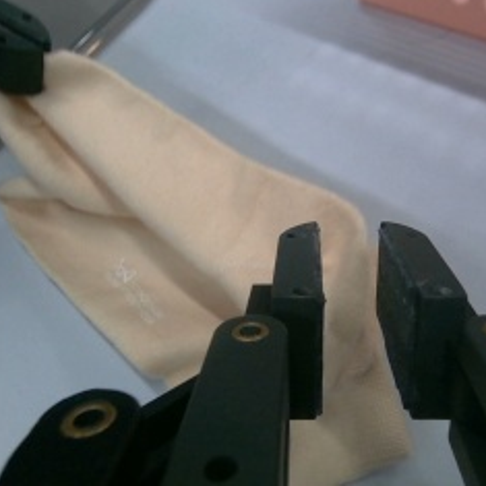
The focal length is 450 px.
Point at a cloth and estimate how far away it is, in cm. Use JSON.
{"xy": [147, 216], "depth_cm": 16.2}
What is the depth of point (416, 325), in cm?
7.5
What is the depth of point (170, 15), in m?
0.255
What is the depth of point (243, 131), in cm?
20.4
